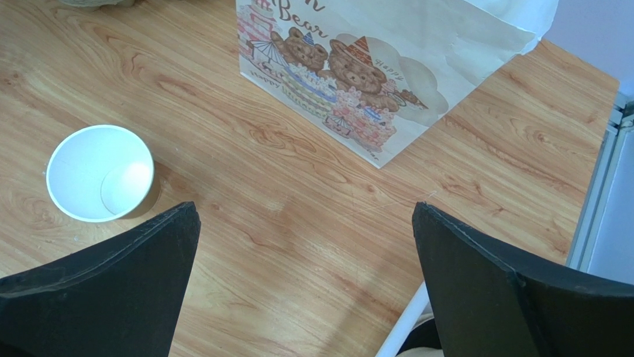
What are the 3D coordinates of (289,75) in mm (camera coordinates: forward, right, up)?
(395, -29, 109)

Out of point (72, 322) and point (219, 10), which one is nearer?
point (72, 322)

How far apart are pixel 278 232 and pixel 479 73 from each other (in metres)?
0.27

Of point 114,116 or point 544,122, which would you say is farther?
point 544,122

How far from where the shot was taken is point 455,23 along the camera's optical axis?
8.70 inches

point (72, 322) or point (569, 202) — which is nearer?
point (72, 322)

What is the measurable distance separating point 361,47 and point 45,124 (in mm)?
365

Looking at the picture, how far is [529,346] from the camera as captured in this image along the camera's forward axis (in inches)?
2.92

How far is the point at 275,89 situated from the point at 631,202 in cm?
50.9

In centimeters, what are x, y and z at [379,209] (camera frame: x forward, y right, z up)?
(45.7, 7.5, -3.7)

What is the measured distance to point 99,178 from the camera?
1.226 ft

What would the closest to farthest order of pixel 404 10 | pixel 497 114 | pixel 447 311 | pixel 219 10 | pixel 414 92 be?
pixel 447 311 < pixel 404 10 < pixel 414 92 < pixel 219 10 < pixel 497 114

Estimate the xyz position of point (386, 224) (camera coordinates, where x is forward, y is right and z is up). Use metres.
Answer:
(0.454, 0.083, -0.054)

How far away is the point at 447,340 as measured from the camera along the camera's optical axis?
118 mm

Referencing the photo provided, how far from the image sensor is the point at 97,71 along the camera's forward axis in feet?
1.43

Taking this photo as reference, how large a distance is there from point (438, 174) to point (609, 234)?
274 millimetres

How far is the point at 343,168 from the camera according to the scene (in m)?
0.46

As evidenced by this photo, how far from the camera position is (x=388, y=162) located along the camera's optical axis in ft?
1.55

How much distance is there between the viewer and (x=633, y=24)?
48.0cm

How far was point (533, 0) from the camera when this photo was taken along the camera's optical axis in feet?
0.74

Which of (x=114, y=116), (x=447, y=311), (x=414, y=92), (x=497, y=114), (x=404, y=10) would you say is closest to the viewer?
(x=447, y=311)

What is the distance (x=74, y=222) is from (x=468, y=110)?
1.624ft

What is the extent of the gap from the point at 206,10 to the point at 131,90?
0.468 feet
